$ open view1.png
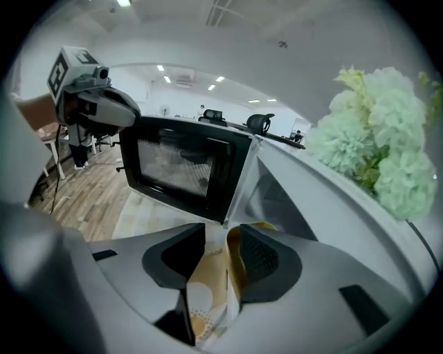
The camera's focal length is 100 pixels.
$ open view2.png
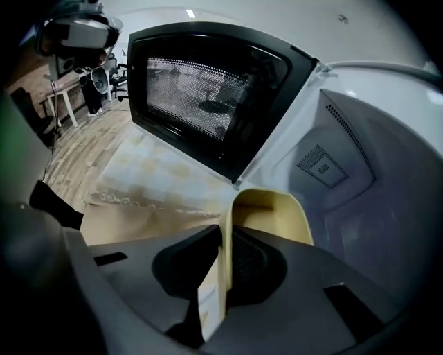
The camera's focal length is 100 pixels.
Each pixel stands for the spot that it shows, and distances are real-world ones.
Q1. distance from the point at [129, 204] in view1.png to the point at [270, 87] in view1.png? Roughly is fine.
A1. 389cm

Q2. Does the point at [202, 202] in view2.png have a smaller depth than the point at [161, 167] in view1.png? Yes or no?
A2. yes

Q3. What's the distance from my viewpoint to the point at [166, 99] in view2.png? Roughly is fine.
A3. 18cm

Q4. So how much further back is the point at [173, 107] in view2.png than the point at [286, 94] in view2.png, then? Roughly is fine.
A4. 9cm

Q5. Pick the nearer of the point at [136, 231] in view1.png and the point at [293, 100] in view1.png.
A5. the point at [136, 231] in view1.png

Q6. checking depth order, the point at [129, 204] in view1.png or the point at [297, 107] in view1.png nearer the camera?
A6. the point at [129, 204] in view1.png

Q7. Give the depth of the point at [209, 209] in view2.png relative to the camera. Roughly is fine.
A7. 21cm

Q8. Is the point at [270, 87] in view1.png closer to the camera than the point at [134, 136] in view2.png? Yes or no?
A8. no

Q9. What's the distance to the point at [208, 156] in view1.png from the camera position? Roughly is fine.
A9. 22cm

